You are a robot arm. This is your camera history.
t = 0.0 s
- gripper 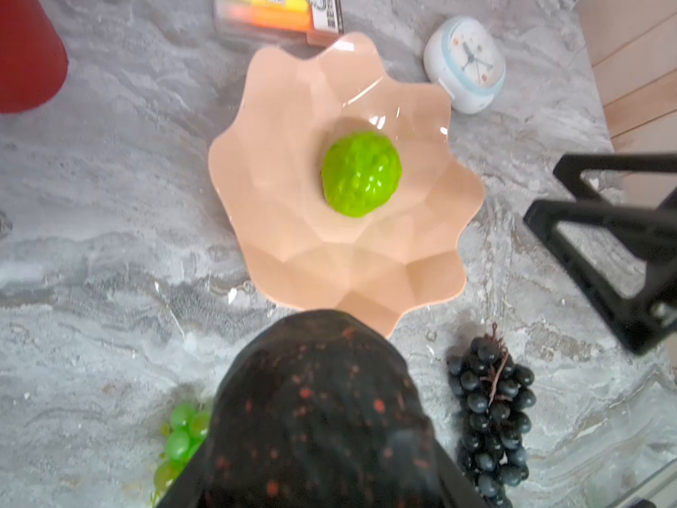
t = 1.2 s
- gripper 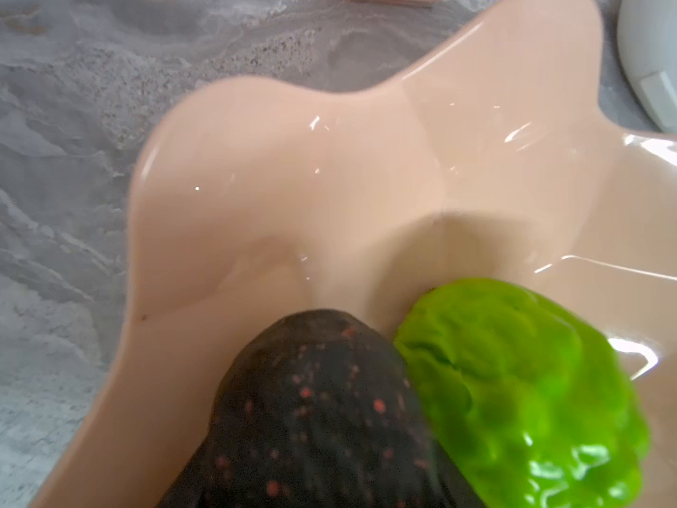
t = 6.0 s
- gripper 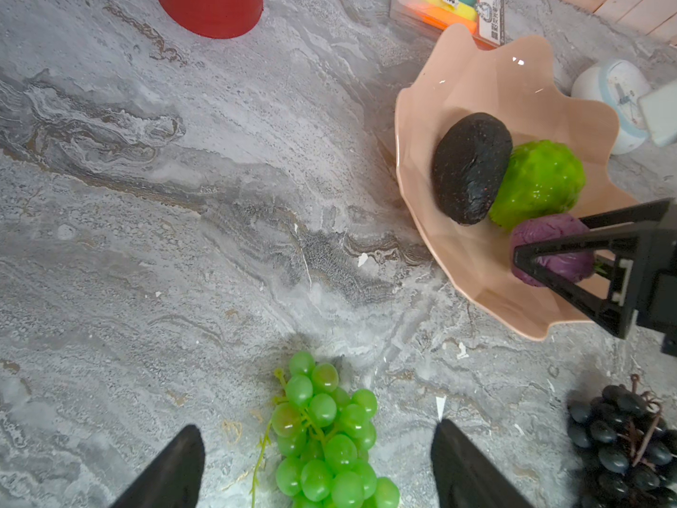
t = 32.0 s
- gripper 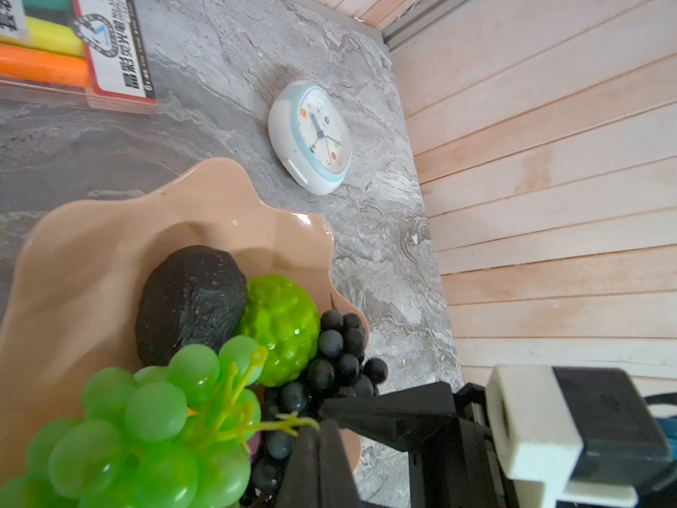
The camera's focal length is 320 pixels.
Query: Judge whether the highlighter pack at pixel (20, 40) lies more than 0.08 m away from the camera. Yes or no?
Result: yes
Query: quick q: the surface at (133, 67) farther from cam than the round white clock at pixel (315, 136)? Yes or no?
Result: no
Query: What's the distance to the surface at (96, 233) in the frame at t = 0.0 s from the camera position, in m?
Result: roughly 0.248 m
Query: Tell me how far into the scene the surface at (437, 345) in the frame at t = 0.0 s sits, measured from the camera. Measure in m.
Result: roughly 0.359 m
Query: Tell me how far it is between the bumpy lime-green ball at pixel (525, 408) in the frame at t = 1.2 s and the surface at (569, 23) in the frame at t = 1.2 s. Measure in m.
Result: roughly 0.095 m
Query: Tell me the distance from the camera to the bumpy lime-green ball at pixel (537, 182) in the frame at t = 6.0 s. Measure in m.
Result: roughly 0.274 m
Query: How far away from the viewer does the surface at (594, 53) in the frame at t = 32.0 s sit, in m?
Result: roughly 0.490 m
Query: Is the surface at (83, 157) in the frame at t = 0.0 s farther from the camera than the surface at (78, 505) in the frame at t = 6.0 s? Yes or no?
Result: yes
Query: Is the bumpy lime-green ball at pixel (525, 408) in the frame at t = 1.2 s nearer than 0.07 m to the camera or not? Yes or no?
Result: no
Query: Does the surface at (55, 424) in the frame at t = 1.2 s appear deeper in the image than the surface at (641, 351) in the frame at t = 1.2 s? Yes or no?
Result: no
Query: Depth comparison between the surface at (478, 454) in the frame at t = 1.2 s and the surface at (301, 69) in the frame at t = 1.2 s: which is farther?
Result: the surface at (301, 69) in the frame at t = 1.2 s
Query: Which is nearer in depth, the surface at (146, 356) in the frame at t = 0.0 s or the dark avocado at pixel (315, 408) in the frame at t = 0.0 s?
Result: the dark avocado at pixel (315, 408) in the frame at t = 0.0 s
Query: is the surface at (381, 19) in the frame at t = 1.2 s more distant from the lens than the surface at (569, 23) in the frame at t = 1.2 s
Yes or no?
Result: yes
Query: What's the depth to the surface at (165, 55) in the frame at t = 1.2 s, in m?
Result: roughly 0.115 m
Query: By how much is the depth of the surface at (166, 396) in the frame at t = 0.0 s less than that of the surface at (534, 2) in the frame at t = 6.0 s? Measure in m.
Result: 0.184 m
